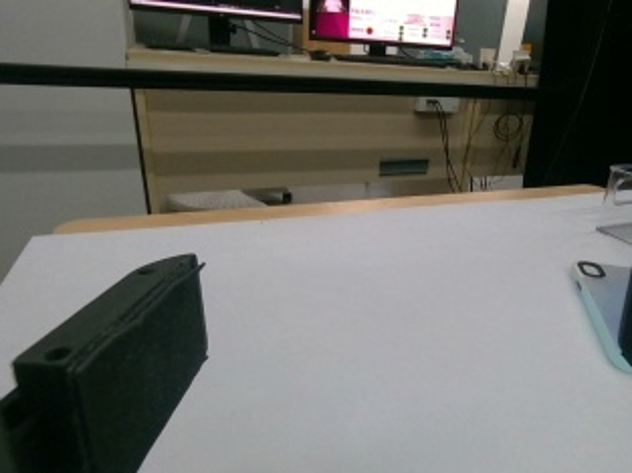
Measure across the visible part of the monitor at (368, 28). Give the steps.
Physical span: about 59.2 cm
Opposite edges: (309, 28), (453, 28)
Span in pixels = 453 - 309 = 144 px
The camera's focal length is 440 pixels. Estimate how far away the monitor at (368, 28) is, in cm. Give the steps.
Depth = focal length * physical span / span in pixels = 440 * 59.2 / 144 = 180.9 cm
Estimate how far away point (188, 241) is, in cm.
39.5
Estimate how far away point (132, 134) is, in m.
1.25
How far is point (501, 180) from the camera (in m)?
1.79
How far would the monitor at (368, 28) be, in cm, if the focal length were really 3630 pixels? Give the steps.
Depth = focal length * physical span / span in pixels = 3630 * 59.2 / 144 = 1492.3 cm
